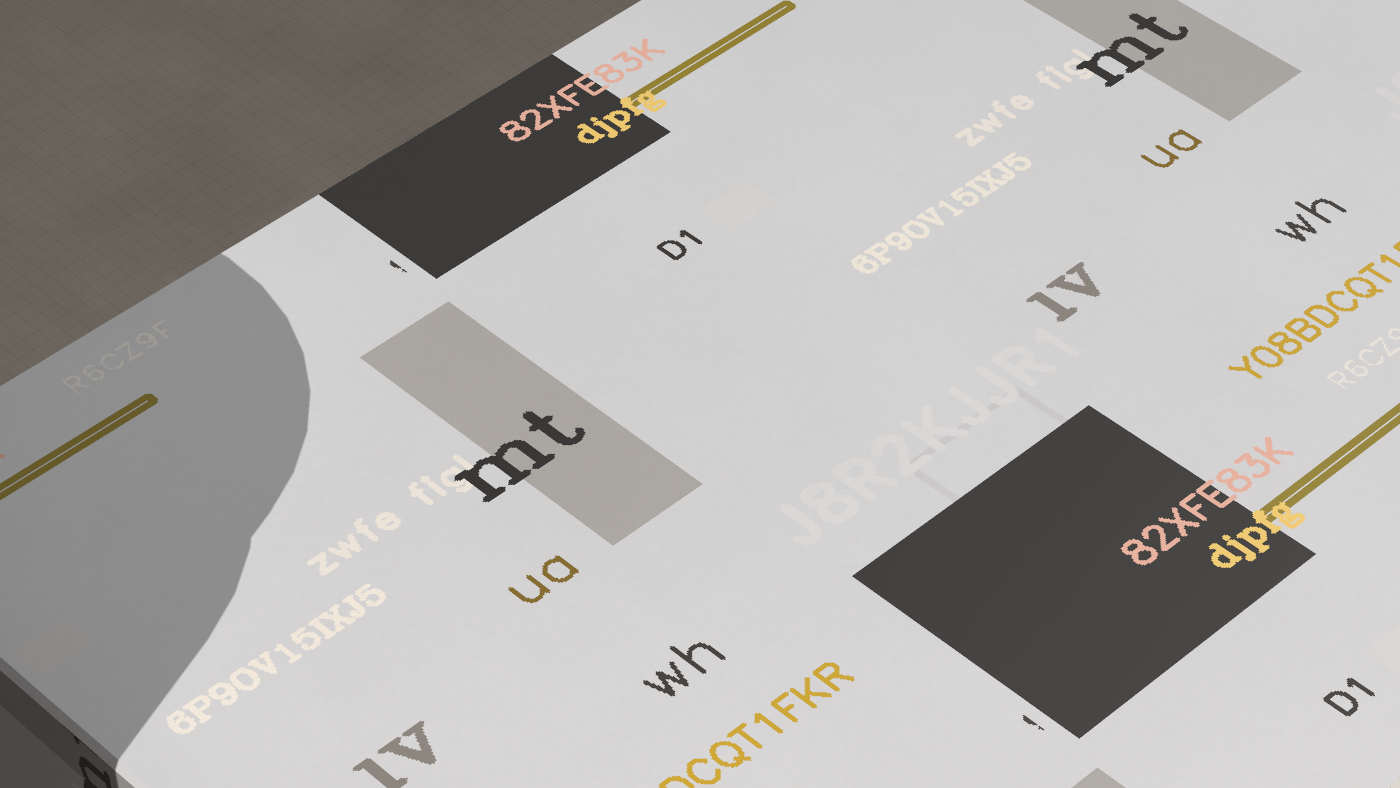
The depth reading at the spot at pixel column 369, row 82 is 185.9 cm.
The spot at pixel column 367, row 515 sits 44.4 cm from the camera.
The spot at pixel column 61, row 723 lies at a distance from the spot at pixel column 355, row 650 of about 3.2 cm.
